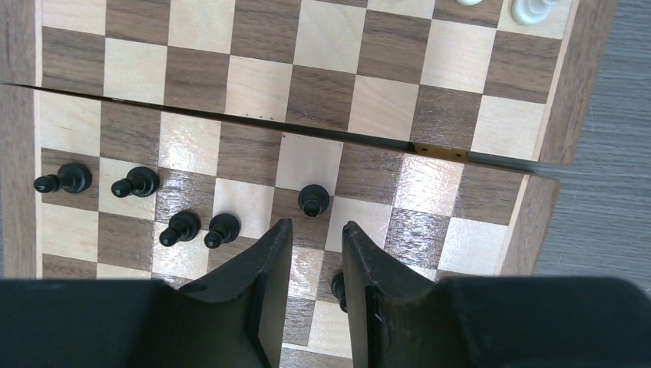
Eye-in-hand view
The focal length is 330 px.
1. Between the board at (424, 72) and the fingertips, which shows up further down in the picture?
the fingertips
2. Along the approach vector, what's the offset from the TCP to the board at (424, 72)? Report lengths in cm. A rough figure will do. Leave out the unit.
6
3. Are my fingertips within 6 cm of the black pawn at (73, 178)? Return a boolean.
false
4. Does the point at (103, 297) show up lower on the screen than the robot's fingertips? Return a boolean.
true
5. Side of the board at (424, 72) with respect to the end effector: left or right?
right
